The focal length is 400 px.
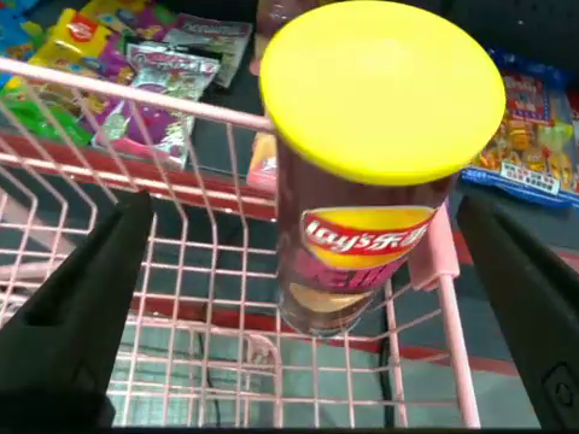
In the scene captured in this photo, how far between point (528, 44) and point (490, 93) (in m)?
0.564

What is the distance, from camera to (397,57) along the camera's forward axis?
0.115 m

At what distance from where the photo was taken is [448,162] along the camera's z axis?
0.103 m

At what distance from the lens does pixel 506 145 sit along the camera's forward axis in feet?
1.591

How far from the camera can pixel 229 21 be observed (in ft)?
1.793

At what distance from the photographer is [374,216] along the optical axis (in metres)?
0.120

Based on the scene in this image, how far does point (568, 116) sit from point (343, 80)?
56.5 cm

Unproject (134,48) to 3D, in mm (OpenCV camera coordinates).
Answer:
(-177, -192, 443)

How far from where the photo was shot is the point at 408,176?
4.08 inches

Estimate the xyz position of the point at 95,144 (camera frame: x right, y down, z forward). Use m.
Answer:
(-0.208, -0.078, 0.414)

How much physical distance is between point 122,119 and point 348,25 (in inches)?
14.23

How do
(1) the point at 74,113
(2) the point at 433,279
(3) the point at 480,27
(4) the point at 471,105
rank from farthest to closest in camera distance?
(3) the point at 480,27, (1) the point at 74,113, (2) the point at 433,279, (4) the point at 471,105

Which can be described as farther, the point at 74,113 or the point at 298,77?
the point at 74,113

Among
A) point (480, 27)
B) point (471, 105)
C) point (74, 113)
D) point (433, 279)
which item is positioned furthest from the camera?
point (480, 27)

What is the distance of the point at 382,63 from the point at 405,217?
0.047 m

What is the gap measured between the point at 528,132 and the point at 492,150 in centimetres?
7.1

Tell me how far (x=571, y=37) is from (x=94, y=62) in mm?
625

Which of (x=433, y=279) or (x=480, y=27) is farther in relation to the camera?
(x=480, y=27)

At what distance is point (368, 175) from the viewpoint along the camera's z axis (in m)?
0.104

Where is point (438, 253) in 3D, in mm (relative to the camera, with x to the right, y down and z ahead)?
(76, 19, 199)

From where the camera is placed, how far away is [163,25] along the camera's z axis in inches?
20.12

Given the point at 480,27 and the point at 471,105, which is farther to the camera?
the point at 480,27

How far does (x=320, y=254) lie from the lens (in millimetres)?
149
